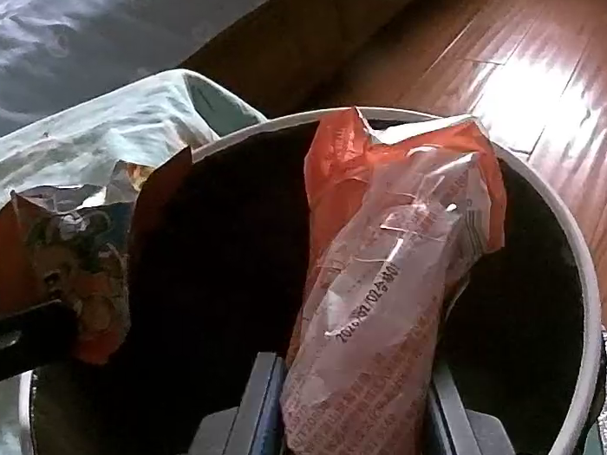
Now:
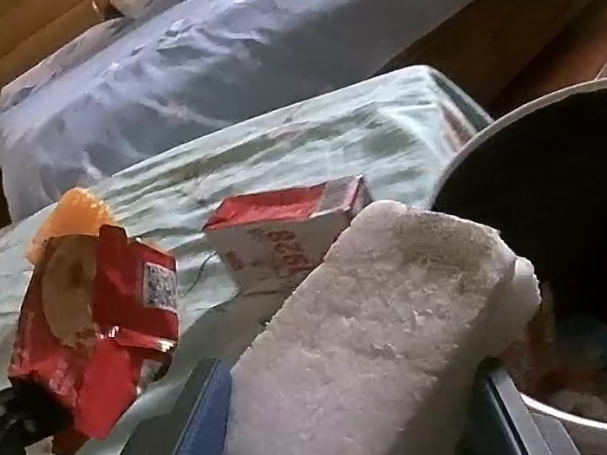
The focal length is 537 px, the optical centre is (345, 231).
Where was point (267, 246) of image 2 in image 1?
out of view
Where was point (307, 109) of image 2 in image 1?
[63, 122]
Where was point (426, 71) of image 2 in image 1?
[180, 77]
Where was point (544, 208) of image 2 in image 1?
[223, 263]
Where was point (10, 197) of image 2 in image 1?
out of view
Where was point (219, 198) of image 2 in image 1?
out of view
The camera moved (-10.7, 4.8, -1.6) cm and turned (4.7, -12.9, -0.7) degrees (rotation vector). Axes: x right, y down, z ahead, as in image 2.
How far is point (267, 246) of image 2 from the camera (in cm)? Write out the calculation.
Match in image 1: out of view, so can't triangulate
Estimated depth ≈ 27.0 cm
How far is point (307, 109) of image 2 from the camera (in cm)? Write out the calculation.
Match in image 1: (63, 122)
Lens distortion: too large to triangulate
Estimated depth ≈ 46.6 cm
